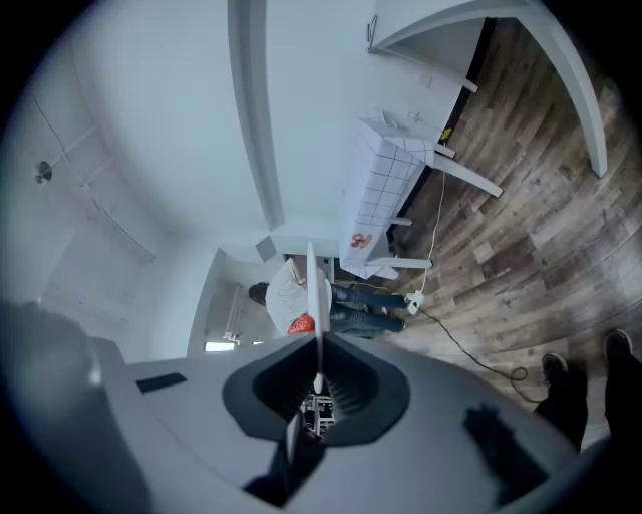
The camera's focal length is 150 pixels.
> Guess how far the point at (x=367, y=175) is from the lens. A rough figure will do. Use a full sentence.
Along the camera's viewing axis, the point at (x=367, y=175) is 52 cm out.
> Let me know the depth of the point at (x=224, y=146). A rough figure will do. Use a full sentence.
In this image, the depth of the point at (x=224, y=146) is roughly 78 cm.
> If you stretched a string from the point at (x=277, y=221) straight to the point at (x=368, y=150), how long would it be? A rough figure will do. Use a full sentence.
Measured in 3D, the distance from the point at (x=277, y=221) to the point at (x=368, y=150) is 134 cm.
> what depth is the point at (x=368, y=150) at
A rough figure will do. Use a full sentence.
In camera coordinates, the point at (x=368, y=150) has a depth of 51 cm.
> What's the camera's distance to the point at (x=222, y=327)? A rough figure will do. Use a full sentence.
From the lens, the point at (x=222, y=327) is about 274 cm away.
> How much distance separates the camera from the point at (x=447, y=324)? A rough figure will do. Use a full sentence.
The range from the camera to the point at (x=447, y=324) is 81 cm.
